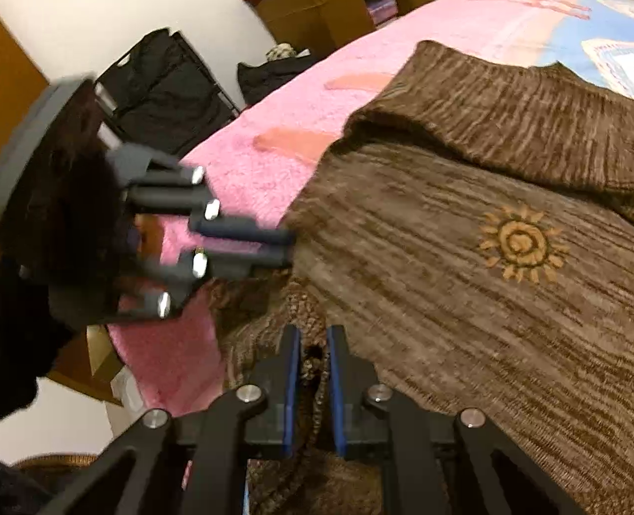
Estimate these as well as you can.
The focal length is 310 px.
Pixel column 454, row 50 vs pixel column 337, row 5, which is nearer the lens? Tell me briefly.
Pixel column 454, row 50.
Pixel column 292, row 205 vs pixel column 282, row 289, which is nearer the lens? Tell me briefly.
Pixel column 282, row 289.
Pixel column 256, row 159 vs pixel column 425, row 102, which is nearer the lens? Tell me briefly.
Pixel column 425, row 102.
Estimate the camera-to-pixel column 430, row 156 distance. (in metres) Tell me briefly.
Around 0.192 m.
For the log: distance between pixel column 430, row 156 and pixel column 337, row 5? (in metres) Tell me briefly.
About 1.469 m.
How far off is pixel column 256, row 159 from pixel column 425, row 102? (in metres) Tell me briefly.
Around 0.168 m, point to point.
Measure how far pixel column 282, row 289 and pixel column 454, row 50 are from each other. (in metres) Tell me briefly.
Best guess: 0.299 m.
